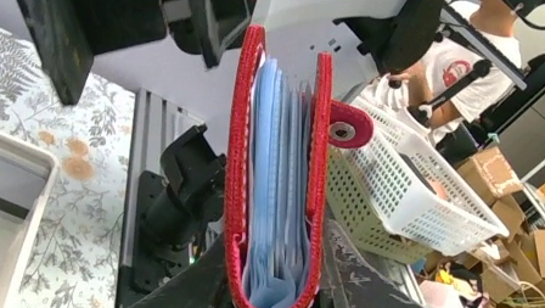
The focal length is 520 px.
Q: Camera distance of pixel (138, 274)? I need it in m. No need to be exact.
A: 0.58 m
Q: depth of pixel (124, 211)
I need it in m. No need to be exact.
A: 0.65 m
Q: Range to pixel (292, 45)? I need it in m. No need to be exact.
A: 0.55 m
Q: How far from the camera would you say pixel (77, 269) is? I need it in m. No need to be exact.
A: 0.54 m
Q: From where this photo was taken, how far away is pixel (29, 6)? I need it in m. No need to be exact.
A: 0.19 m
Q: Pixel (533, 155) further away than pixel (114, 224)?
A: yes
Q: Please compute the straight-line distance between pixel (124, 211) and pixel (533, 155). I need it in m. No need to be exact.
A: 4.51 m
